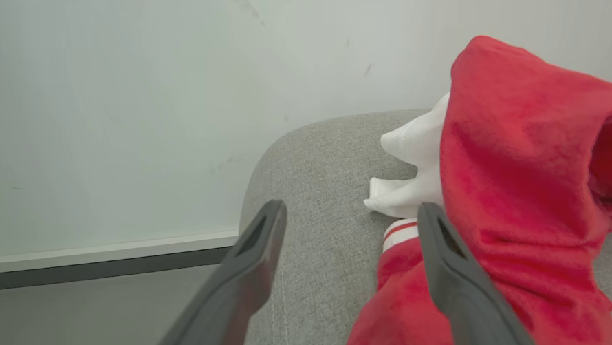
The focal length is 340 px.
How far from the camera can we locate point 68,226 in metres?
0.58

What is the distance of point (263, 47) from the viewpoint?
1.524 feet

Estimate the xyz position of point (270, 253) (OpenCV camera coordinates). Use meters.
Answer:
(-0.009, 0.021, 0.088)

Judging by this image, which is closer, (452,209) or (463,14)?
(452,209)

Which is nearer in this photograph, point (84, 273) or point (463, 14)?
point (463, 14)

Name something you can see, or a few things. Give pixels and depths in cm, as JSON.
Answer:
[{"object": "pale wall", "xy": [124, 53], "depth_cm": 45.2}]

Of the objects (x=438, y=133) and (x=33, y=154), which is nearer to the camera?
(x=438, y=133)

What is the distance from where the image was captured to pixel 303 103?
51.1cm

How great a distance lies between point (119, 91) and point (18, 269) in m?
0.37

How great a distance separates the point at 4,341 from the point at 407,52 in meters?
0.73

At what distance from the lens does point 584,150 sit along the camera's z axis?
0.10 metres

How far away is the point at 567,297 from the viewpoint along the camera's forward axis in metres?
0.10

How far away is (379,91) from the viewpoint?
513 millimetres

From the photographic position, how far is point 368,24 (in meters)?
0.46

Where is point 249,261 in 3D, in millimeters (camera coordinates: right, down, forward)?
(-14, 21, 82)

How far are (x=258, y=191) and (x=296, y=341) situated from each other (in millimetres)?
158

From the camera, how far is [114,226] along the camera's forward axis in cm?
58.8

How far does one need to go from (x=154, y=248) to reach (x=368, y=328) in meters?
0.56
